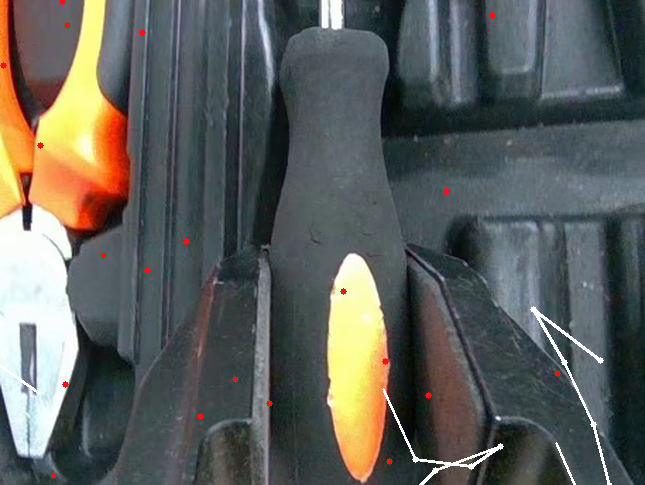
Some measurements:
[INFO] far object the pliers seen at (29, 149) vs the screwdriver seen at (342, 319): pliers
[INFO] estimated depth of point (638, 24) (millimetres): 92
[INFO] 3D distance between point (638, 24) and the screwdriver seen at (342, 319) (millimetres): 69
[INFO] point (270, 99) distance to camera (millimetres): 99
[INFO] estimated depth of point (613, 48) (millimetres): 97
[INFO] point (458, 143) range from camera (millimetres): 105
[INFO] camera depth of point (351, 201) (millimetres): 80
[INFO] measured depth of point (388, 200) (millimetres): 83
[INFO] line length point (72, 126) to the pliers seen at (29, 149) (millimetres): 15
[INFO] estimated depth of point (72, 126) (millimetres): 100
